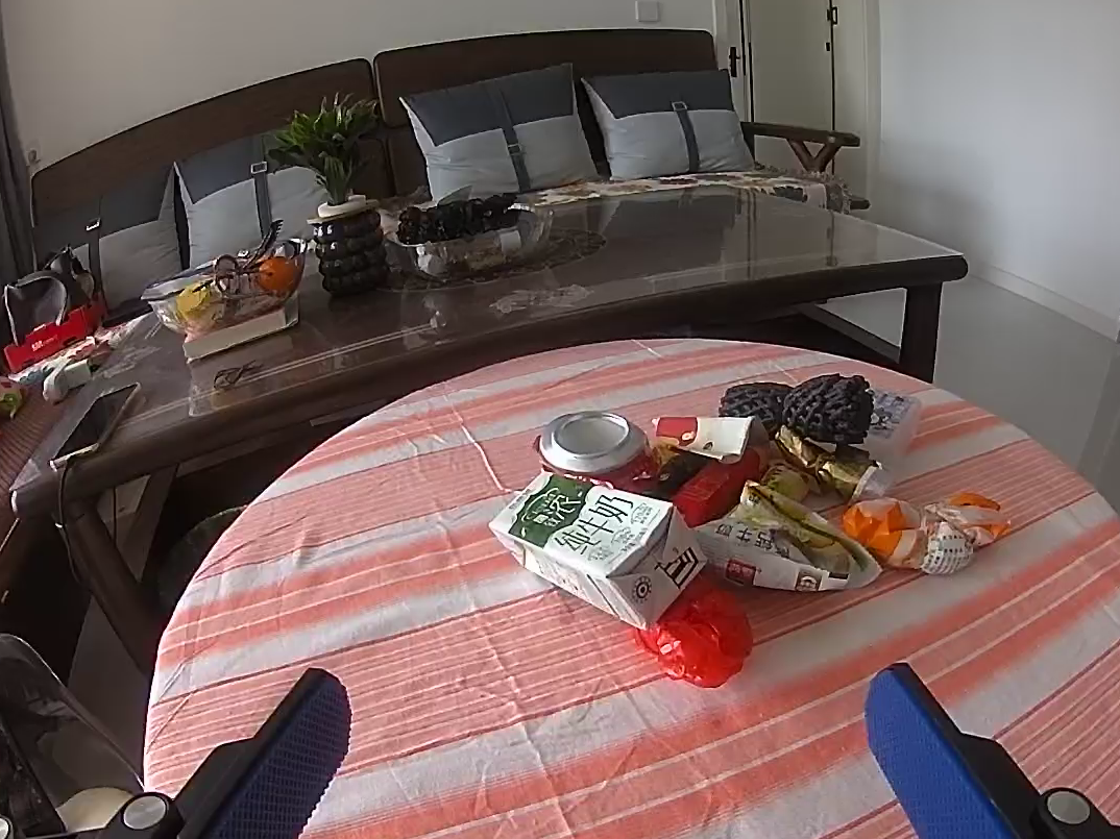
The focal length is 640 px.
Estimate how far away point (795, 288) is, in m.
0.738
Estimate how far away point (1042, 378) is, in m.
1.572
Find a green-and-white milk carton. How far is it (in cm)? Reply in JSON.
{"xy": [601, 541], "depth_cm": 29.3}
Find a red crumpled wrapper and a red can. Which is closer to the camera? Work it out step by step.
Red crumpled wrapper: at (700, 640), depth ≈ 27.9 cm
Red can: at (595, 447), depth ≈ 37.9 cm
Depths: 27.9 < 37.9
Closer: red crumpled wrapper
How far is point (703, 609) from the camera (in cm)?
29.2
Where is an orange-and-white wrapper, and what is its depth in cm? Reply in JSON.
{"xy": [924, 531], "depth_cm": 33.1}
